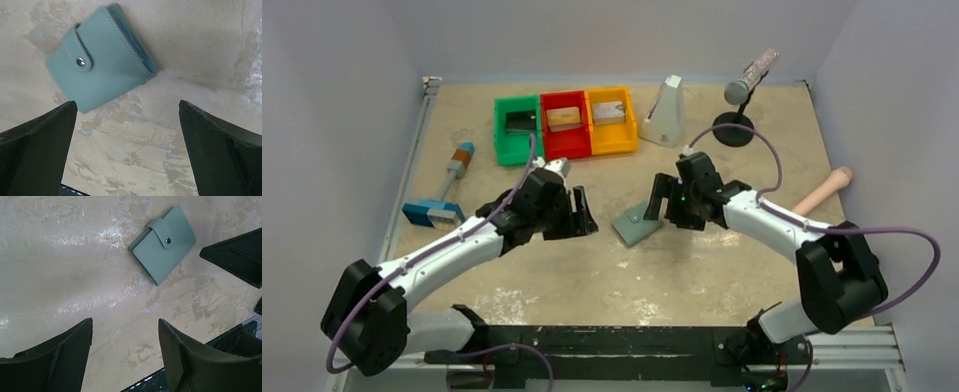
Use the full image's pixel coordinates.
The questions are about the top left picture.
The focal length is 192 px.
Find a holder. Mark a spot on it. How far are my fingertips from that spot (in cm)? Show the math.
Where the fingertips would meet: at (126, 105), depth ≈ 14.9 cm
Holder: at (98, 64), depth ≈ 18.0 cm
Forward = object depth - fingertip depth = 18.0 - 14.9 = 3.1 cm
Right of the fingertips ≈ -2.7 cm
Down from the fingertips ≈ -3.4 cm
Distance = √(forward² + right² + down²) = √(3.1² + (-2.7)² + (-3.4)²) = 5.3 cm
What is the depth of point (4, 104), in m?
0.313
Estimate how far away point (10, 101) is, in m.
0.301
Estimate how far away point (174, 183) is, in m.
0.232
